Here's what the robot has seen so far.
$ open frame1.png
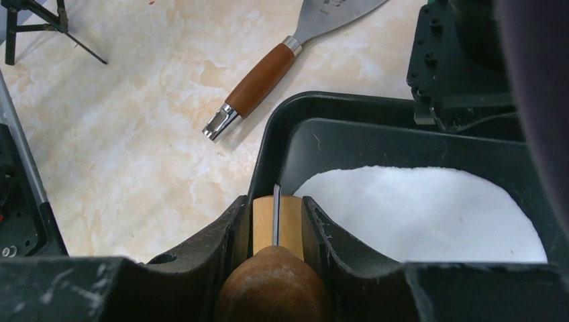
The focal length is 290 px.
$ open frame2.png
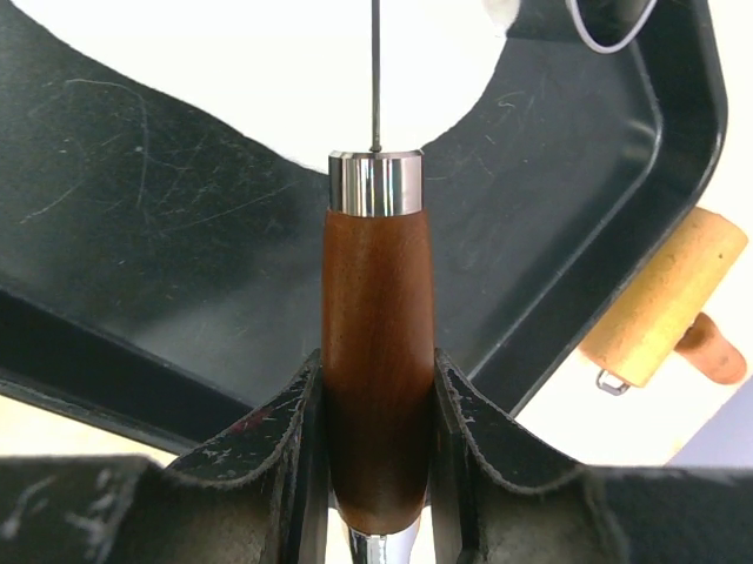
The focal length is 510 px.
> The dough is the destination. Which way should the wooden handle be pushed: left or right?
left
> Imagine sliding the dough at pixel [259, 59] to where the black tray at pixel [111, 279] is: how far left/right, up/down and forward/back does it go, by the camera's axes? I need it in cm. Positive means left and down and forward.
4.7, 5.9, 1.2
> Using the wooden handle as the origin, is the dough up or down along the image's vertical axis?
up
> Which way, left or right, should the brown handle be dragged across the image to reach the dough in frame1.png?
right
